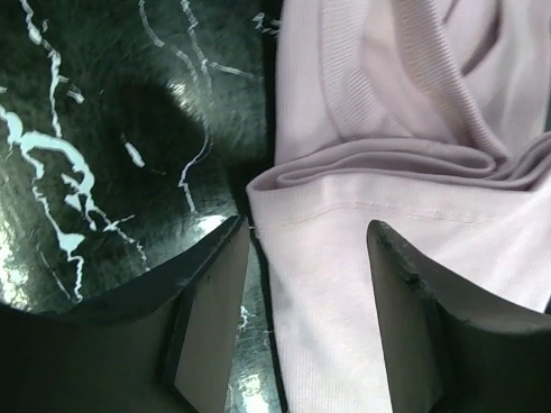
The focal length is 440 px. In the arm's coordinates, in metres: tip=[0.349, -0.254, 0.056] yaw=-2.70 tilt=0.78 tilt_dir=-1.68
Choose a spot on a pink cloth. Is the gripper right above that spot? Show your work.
Pink cloth: at (415, 57)
Spot straight below the gripper: (280, 212)
Offset right in the image ~ 0.065 m
Offset up in the image ~ 0.060 m
Image right, in the arm's axes = (cos(yaw), sin(yaw)) = (cos(-2.70), sin(-2.70)) = (-0.904, -0.427)
Image up, in the arm's axes = (-sin(yaw), cos(yaw)) = (0.427, -0.904)
Move = offset right * image right + offset up * image up = 0.065 * (-0.904, -0.427) + 0.060 * (0.427, -0.904) = (-0.033, -0.082) m
New position = tip + move = (0.349, -0.254) + (-0.033, -0.082) = (0.316, -0.336) m
Length of the move = sqrt((-0.033)**2 + (-0.082)**2) = 0.088 m
Lined up (within 0.02 m)? 0.088 >= 0.02, so no
